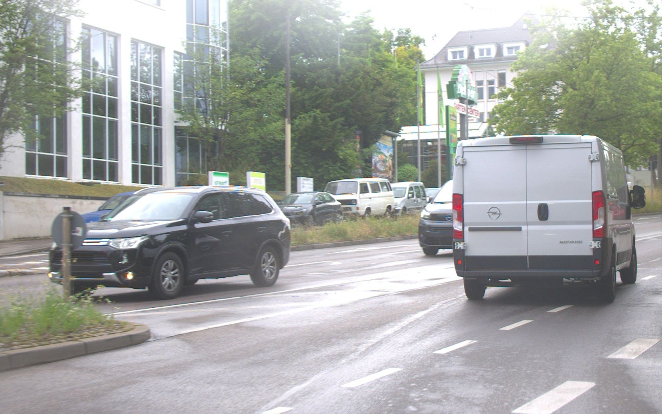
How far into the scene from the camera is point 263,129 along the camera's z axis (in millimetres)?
52862

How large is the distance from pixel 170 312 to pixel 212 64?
1456 inches

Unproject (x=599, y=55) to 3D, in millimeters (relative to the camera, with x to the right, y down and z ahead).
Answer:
(13328, -7241, 58286)

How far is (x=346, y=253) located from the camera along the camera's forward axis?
29.1m

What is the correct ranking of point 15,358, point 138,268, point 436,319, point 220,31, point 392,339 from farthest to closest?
point 220,31 → point 138,268 → point 436,319 → point 392,339 → point 15,358

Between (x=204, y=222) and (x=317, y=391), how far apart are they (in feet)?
28.6

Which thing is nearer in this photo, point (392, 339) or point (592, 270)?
point (392, 339)

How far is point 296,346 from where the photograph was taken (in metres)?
11.7

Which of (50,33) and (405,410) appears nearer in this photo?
(405,410)

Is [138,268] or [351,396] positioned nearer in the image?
[351,396]

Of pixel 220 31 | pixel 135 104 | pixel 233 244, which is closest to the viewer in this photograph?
pixel 233 244

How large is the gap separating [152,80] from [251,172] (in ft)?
20.3

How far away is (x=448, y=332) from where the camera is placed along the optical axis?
42.2 ft

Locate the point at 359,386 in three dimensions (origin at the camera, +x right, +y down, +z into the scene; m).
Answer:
(0.25, 1.46, 9.47)

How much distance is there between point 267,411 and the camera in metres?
8.51

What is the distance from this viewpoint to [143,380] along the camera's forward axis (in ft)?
32.2

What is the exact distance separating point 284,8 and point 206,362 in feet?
182

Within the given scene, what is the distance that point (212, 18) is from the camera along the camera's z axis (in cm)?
5592

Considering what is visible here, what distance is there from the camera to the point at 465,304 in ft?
52.1

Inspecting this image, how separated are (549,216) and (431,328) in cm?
261

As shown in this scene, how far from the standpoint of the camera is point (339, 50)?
213 ft

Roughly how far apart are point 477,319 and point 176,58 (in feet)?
129

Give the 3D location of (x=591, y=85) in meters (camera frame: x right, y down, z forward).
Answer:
(12.40, -5.48, 55.72)
